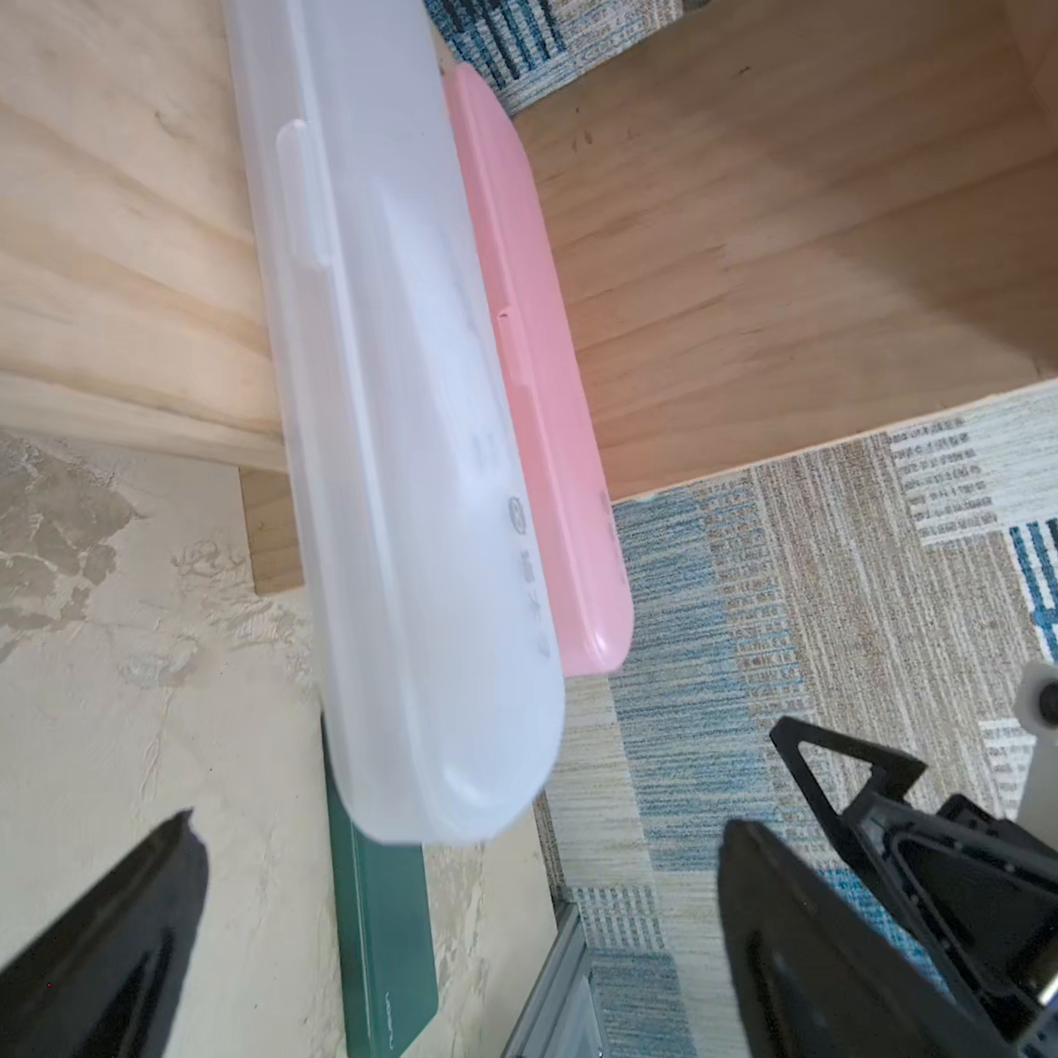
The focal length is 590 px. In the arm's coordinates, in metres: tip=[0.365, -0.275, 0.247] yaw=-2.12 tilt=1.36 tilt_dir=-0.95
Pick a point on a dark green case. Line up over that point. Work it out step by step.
Dark green case: pixel (386, 957)
Spot straight below the gripper: (451, 851)
Gap right in the image ≈ 0.275 m (measured in the arm's xy plane; from this camera angle, the point appears left of the landing spot)
Gap up in the image ≈ 0.003 m
Image right, in the arm's axes = (cos(yaw), sin(yaw)) = (cos(-2.12), sin(-2.12)) = (-0.522, -0.853)
Image up, in the arm's axes = (-sin(yaw), cos(yaw)) = (0.853, -0.522)
Move = gap right × image right + gap up × image up = 0.275 × (-0.522, -0.853) + 0.003 × (0.853, -0.522) = (-0.141, -0.236) m
New position = tip + move = (0.365, -0.275) + (-0.141, -0.236) = (0.224, -0.511) m
Distance to move = √((-0.141)² + (-0.236)²) = 0.275 m
Lined up before the move (within 0.02 m)? 0.275 ≥ 0.02, so no
